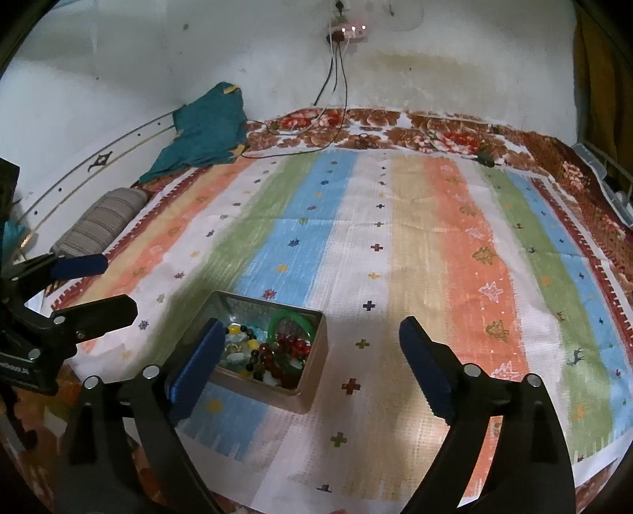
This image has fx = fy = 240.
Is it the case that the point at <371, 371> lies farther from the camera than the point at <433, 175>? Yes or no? no
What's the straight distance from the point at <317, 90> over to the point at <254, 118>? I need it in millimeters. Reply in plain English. Around 359 mm.
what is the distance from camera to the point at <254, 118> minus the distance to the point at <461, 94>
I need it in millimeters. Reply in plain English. Close to 347 mm.
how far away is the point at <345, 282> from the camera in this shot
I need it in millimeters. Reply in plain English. The point at <345, 282> sits about 345 mm away.
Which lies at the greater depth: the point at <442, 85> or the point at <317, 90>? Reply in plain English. I think the point at <317, 90>.
